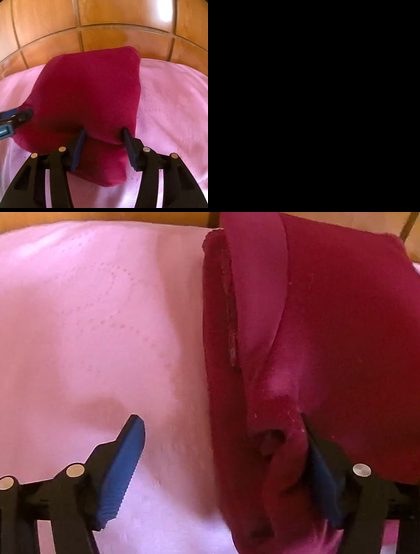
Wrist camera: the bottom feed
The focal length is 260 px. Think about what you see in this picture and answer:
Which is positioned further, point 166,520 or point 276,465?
point 166,520

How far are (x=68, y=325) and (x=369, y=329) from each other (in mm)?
192

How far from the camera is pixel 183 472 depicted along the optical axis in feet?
0.404

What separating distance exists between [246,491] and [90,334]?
13.7 centimetres

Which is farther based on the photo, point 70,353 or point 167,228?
point 167,228

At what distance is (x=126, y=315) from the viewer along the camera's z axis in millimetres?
176

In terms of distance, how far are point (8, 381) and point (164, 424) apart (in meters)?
0.108

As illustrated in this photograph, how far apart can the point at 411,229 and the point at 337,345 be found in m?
0.481

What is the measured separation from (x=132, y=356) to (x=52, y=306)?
87mm

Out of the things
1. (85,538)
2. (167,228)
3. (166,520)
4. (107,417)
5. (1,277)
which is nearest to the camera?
(85,538)

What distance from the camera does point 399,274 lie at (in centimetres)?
13.6

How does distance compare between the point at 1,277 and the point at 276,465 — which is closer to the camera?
the point at 276,465

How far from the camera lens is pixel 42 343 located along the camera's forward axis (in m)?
0.150

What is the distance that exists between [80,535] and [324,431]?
0.097m

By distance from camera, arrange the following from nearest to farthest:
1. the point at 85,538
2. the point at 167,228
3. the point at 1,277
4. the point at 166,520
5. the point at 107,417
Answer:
1. the point at 85,538
2. the point at 166,520
3. the point at 107,417
4. the point at 1,277
5. the point at 167,228

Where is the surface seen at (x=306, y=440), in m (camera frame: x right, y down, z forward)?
(0.033, 0.021, 0.085)

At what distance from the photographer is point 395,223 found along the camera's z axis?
318 millimetres

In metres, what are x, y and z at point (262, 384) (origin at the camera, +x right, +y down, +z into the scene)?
(0.020, 0.001, 0.098)

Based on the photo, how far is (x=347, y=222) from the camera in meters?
0.324

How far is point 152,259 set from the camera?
0.219 metres

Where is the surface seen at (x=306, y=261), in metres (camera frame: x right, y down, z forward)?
(0.055, -0.068, 0.128)

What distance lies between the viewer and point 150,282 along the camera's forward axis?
0.201m

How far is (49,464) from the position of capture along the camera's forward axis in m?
0.112
